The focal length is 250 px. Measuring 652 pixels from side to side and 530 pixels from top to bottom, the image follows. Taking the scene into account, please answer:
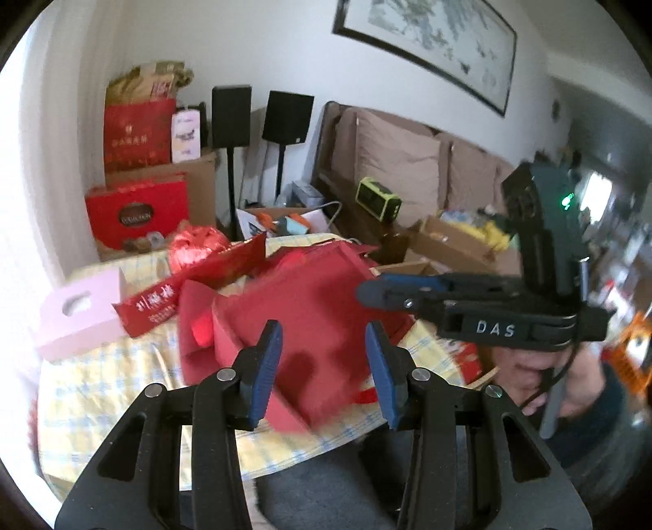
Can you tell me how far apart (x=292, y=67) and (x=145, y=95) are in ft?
2.307

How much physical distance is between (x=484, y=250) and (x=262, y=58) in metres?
1.333

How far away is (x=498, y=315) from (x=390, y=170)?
3.424 feet

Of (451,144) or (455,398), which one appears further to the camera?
(451,144)

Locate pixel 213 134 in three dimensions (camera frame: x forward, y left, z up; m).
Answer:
(0.725, 0.379, 0.438)

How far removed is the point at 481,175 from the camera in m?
1.365

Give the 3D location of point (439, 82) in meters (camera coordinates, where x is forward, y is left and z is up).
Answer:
(1.174, -0.745, 1.151)

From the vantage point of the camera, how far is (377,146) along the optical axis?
3.236 feet

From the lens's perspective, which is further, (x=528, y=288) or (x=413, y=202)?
(x=413, y=202)

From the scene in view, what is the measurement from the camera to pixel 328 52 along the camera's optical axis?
899 mm

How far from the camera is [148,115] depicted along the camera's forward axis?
499 millimetres

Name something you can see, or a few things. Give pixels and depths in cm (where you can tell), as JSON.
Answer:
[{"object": "pink box", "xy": [78, 314]}, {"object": "dark red gift box", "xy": [318, 310], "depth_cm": 17.5}, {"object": "red printed packet", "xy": [163, 306], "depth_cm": 27.5}, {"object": "yellow checked table", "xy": [122, 387]}]

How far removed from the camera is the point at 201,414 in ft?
0.189

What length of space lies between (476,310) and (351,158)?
1.073 meters

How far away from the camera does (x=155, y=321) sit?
273mm

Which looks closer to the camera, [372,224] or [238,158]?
[372,224]

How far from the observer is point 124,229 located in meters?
0.549

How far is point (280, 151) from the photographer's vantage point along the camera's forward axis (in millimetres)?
1020
